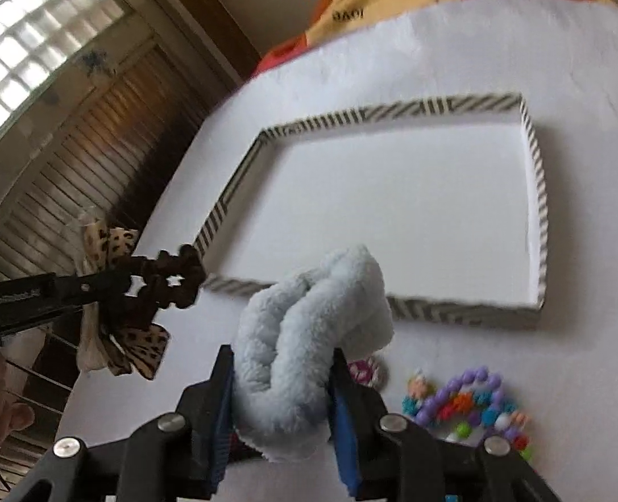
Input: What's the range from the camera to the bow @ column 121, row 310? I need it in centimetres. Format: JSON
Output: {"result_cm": 22.1}
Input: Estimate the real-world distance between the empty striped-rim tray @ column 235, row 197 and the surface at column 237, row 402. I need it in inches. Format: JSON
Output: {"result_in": 13.5}
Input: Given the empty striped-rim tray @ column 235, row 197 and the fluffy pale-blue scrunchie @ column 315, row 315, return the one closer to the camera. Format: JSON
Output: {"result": "fluffy pale-blue scrunchie"}
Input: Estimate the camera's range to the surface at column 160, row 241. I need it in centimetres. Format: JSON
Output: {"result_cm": 47.2}
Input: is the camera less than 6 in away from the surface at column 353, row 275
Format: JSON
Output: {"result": true}
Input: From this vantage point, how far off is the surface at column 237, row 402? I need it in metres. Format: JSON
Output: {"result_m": 0.091}
